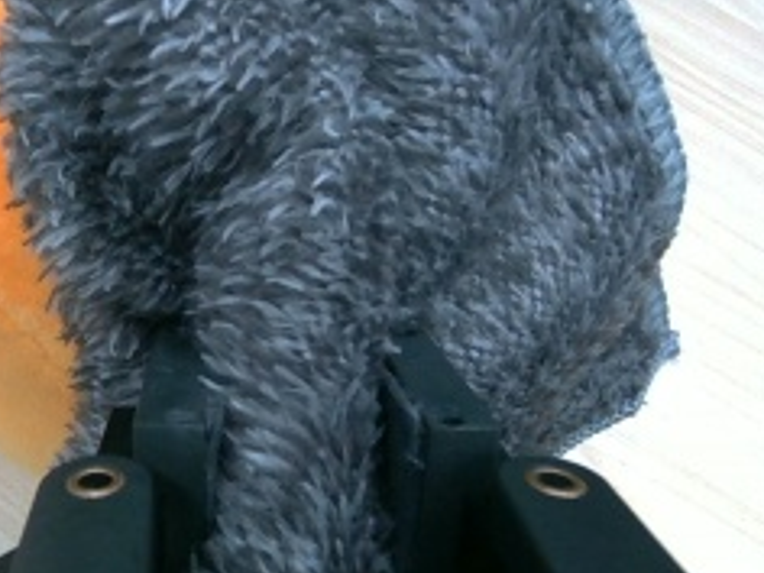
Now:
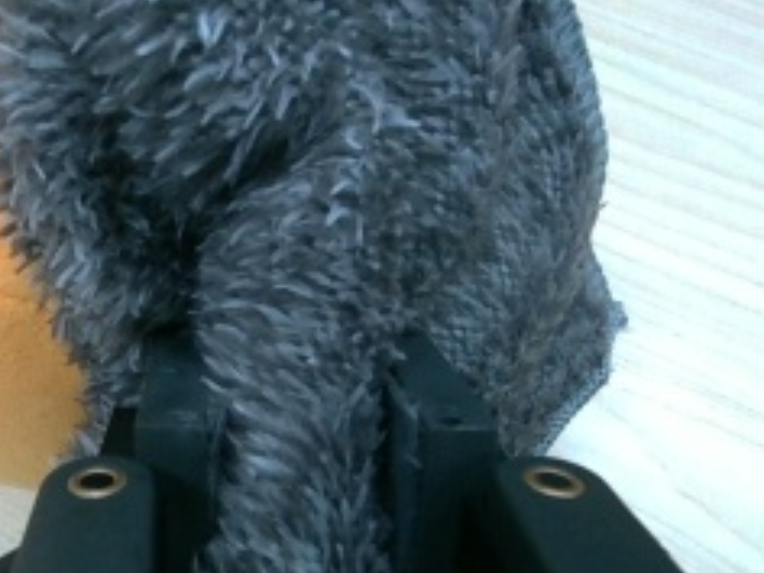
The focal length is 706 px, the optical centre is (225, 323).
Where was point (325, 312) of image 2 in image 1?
moved
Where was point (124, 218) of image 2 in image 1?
moved
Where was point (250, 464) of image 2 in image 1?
moved
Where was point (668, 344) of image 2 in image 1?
[650, 422]
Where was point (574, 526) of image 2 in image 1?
on the gripper
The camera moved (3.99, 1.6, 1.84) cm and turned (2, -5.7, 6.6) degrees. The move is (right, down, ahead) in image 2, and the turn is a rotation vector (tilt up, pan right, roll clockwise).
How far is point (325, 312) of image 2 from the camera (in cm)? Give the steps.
Same point in image 1: it moved, so can't triangulate
Depth ≈ 8.2 cm
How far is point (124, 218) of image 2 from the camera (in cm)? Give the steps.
Same point in image 1: it moved, so can't triangulate
Depth ≈ 8.7 cm
